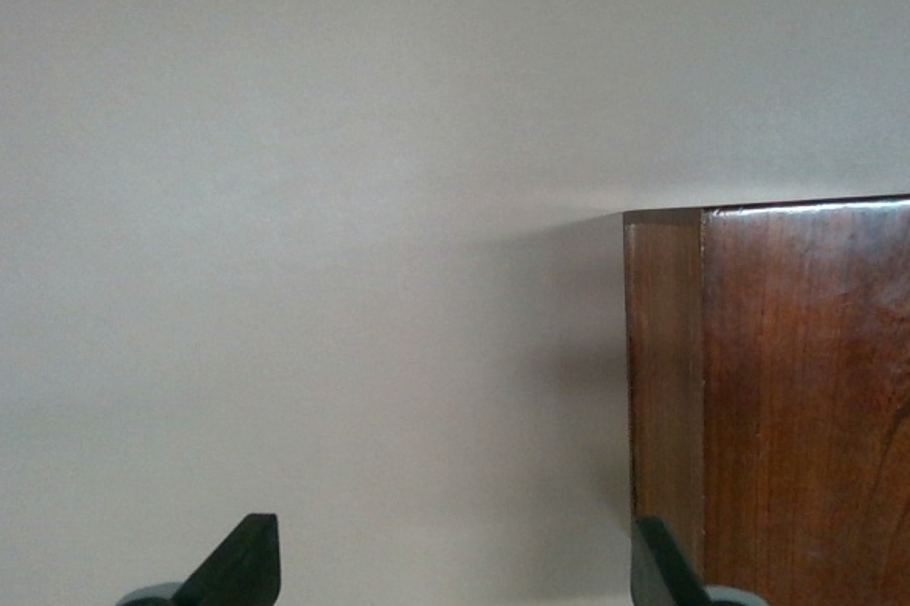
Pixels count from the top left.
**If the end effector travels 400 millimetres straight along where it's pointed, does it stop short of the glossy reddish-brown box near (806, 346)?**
no

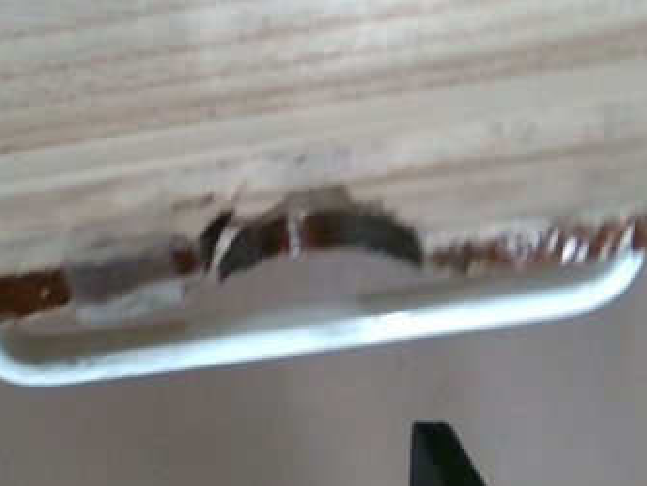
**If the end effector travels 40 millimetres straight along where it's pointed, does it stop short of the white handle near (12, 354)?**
no

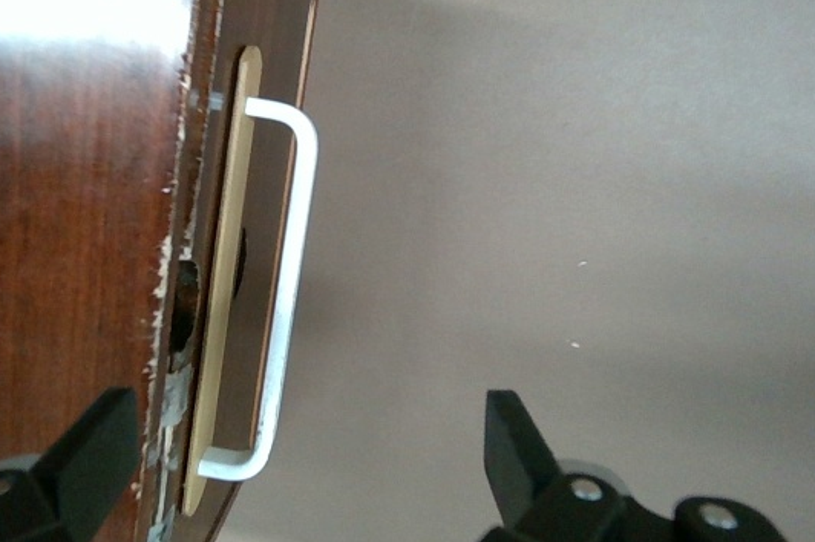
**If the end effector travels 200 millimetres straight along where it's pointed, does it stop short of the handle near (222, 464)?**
no

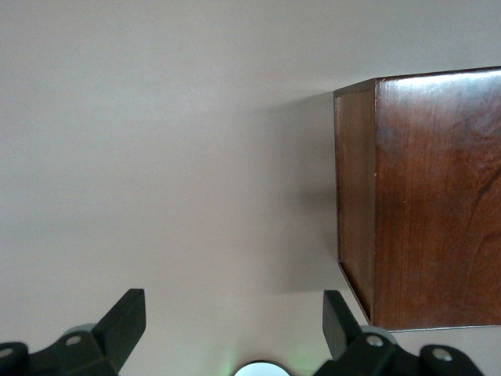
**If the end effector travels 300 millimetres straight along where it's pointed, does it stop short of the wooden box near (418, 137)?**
no

